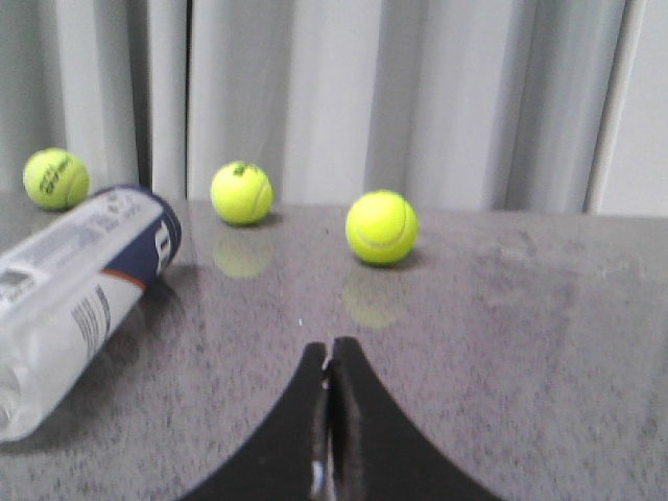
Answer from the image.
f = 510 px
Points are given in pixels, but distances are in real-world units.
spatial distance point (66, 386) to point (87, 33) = 49.4 cm
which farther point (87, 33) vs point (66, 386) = Point (87, 33)
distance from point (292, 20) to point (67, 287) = 47.3 cm
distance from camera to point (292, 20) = 63.1 cm
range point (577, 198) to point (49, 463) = 67.1 cm
